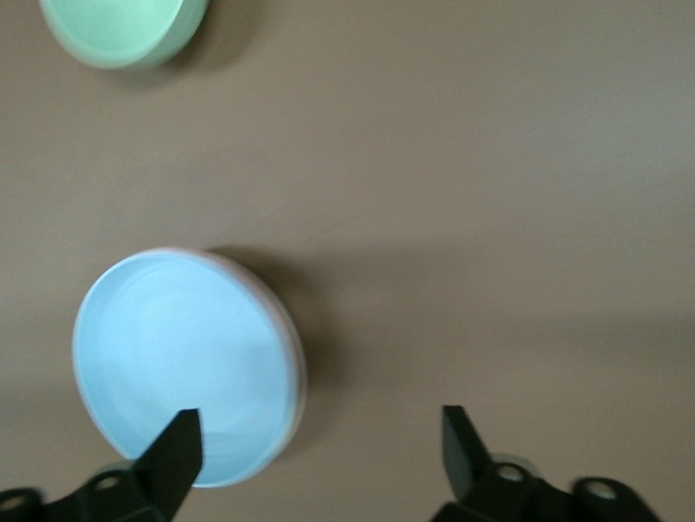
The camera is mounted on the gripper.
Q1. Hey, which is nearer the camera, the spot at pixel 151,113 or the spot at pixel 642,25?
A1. spot at pixel 642,25

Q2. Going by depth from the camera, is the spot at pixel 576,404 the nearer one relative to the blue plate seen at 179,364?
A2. Yep.

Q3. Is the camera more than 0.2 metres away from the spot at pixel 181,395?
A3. Yep.

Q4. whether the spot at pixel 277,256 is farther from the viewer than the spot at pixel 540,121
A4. Yep.

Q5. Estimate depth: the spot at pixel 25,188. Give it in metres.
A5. 0.404

